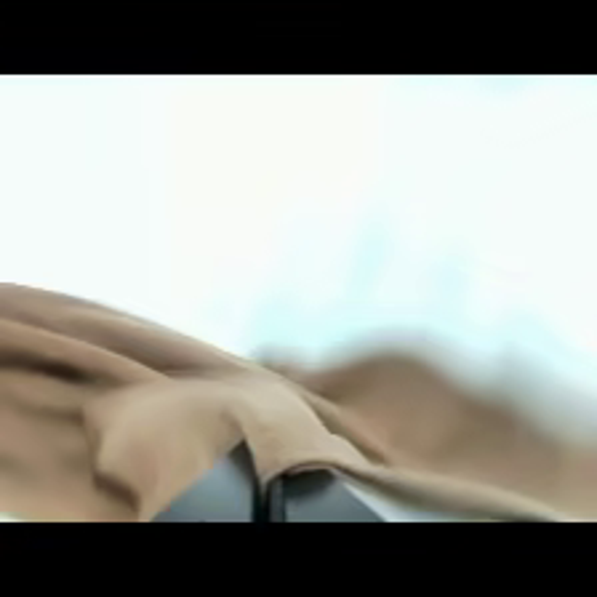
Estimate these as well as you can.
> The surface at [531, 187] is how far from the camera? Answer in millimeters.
496 millimeters.
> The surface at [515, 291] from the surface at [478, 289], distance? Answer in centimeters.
2.9 centimeters.
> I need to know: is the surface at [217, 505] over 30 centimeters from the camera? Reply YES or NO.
NO.
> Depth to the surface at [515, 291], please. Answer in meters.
0.495 meters.
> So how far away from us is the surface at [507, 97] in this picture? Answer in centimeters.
50.8 centimeters.
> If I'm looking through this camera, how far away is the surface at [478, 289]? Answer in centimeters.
50.9 centimeters.
